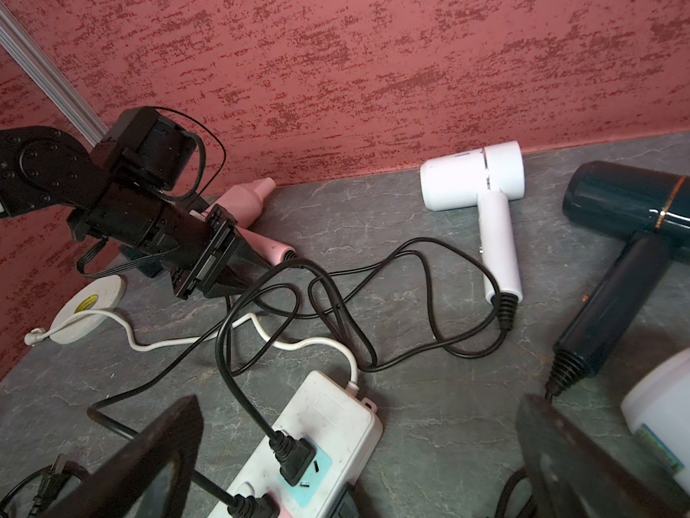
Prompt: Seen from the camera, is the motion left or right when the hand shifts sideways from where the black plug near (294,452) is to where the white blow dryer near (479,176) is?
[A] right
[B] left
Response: [A] right

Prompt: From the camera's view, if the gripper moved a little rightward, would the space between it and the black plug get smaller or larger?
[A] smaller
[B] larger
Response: [B] larger

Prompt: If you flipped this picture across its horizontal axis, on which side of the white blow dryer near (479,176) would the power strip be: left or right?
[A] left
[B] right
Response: [A] left

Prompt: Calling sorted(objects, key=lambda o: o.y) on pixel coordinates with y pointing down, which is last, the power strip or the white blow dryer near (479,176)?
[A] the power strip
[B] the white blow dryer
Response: [A] the power strip

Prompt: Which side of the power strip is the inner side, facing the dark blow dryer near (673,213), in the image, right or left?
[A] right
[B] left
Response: [A] right

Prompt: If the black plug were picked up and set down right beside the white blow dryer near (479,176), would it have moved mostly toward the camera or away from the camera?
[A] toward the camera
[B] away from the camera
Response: [B] away from the camera

